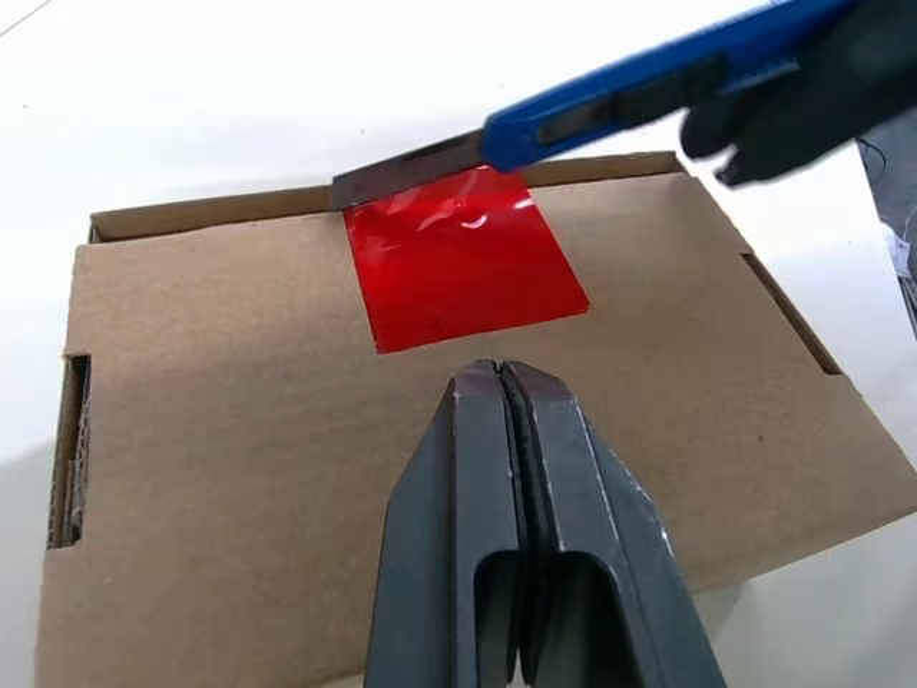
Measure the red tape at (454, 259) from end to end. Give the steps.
Physical size ≈ 5.2 cm
Endpoints: (360, 284), (552, 234)
Size in the image = √((552 - 360)² + (284 - 234)²) = 198 px
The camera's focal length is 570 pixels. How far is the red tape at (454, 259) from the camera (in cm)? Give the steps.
Distance = focal length · physical size / size in the image = 570 · 5.2 / 198 = 15.0 cm
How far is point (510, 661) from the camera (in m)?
0.065
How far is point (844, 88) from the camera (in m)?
0.119
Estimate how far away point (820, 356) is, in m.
0.117
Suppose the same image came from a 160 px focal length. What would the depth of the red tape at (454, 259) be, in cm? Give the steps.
Distance = focal length · physical size / size in the image = 160 · 5.2 / 198 = 4.2 cm
